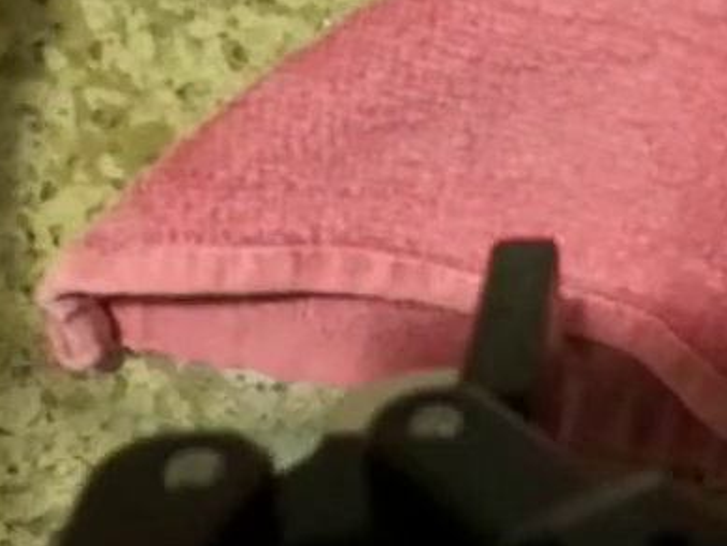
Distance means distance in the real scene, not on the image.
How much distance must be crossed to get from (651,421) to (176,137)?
90mm

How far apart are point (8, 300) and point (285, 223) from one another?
5.8 cm

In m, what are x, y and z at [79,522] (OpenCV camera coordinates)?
(-0.020, 0.018, 0.110)

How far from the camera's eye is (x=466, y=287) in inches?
8.39

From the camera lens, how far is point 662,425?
224 millimetres

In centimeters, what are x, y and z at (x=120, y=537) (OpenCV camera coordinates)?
(-1.7, 1.9, 10.7)

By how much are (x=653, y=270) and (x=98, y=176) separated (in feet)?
0.304

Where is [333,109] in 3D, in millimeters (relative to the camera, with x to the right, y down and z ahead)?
(-4, -25, 212)

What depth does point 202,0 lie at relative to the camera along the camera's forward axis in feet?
0.747

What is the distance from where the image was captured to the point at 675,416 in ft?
0.730

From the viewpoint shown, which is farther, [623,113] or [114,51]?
[114,51]

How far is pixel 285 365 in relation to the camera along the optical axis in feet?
0.784

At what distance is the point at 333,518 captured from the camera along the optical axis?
11.6 centimetres

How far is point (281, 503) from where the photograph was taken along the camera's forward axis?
117 mm

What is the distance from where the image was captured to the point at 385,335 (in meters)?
0.228

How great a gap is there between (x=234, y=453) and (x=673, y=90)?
115mm

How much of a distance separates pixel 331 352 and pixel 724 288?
0.066 m

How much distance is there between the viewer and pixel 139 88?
23.4 cm

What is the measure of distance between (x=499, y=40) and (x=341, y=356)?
6.0cm
